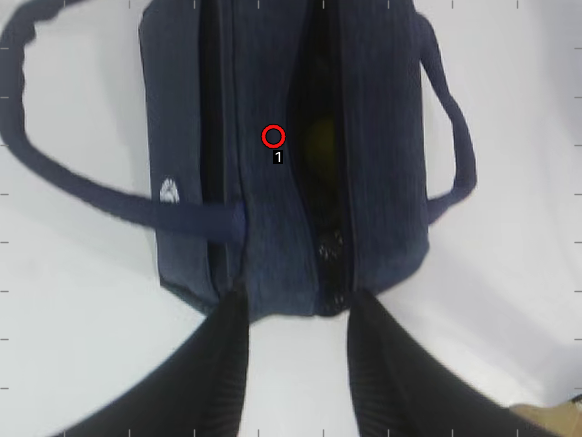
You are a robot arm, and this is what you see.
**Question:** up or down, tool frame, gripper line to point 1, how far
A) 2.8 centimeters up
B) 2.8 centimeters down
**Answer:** A

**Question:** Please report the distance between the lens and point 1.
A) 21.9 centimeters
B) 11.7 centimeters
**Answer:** A

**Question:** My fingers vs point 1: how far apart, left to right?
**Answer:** 1.2 centimeters to the left

